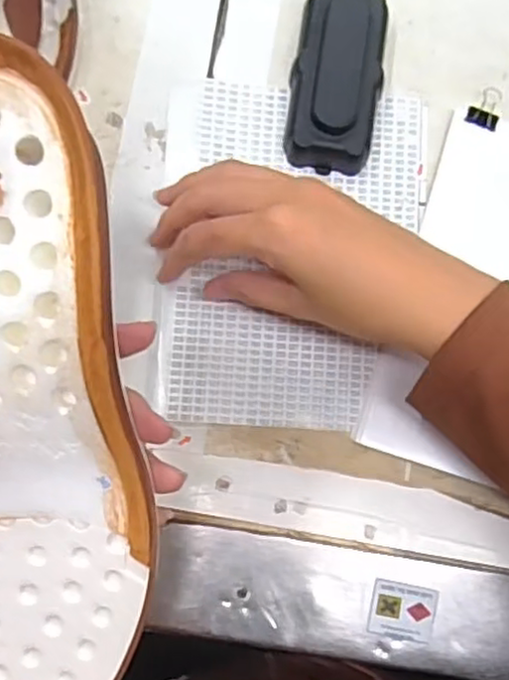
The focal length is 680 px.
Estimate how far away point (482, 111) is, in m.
0.407
